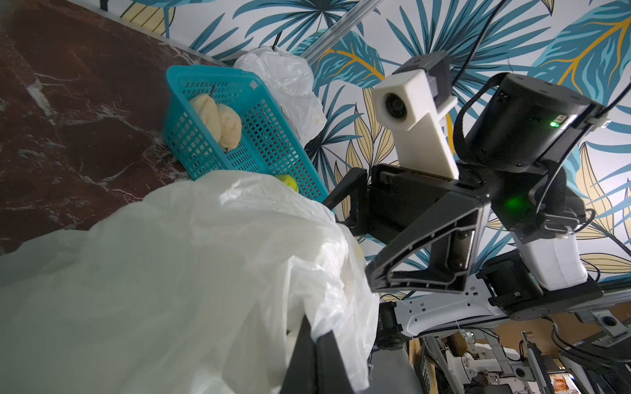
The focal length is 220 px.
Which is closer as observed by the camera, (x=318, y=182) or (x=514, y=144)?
(x=514, y=144)

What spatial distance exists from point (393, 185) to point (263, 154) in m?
0.41

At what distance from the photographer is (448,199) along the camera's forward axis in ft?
0.48

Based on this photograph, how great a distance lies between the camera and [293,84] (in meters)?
0.67

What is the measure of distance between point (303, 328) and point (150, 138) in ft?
1.25

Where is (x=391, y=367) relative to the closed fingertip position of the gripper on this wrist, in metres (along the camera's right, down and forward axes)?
(0.243, 0.458, 0.602)

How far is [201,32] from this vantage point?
0.52 metres

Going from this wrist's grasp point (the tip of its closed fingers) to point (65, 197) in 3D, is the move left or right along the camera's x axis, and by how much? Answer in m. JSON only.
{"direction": "left", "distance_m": 0.265}

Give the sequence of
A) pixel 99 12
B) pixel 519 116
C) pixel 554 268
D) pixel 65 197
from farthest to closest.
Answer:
1. pixel 99 12
2. pixel 554 268
3. pixel 65 197
4. pixel 519 116

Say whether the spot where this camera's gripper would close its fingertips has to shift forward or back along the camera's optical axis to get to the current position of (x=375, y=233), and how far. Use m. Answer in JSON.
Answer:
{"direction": "forward", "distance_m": 0.130}

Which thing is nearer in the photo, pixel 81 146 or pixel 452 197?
pixel 452 197

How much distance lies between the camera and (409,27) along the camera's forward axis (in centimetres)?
68.0

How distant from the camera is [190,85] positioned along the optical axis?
330 mm

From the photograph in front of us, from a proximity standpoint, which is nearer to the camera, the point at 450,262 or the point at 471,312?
the point at 450,262

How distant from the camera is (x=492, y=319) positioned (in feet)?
1.32

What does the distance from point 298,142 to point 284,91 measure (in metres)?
0.20

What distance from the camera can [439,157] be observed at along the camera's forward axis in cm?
16.4

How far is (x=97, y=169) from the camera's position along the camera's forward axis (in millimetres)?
268

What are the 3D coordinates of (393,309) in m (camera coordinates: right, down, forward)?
(0.180, 0.244, 0.508)

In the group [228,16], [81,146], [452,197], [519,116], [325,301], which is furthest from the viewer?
[228,16]

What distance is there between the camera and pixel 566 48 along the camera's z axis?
0.56 metres

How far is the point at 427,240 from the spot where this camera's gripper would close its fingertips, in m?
0.08

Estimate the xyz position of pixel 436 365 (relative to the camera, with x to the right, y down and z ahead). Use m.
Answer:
(0.582, 0.760, 1.055)

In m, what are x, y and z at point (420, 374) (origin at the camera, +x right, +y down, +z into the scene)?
(0.405, 0.643, 0.847)

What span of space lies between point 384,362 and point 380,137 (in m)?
0.67

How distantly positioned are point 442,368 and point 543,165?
1.36 m
